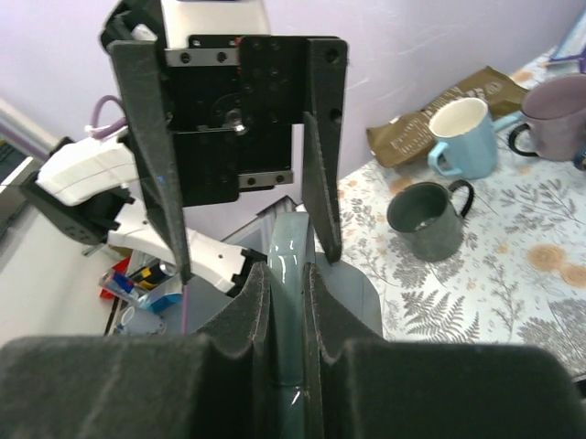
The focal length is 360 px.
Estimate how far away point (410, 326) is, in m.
0.50
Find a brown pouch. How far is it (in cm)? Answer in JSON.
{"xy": [404, 141], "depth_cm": 65.0}
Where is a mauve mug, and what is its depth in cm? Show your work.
Position in the image: (554, 107)
Opposite edges: (547, 81), (547, 158)
Span in the image = 158 − 81 = 77 px
Physical span ≈ 10.8 cm
Distance from the camera = focal length × physical span ÷ span in the image = 360 × 10.8 ÷ 77 = 50.5 cm
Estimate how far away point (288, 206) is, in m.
0.86
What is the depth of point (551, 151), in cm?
50.6
